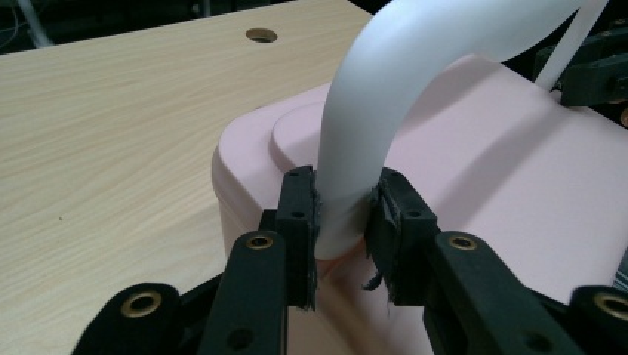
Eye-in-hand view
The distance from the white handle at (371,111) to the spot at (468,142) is 0.114 m.
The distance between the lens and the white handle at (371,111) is 0.079 m.
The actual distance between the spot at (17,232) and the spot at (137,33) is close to 0.323 m.
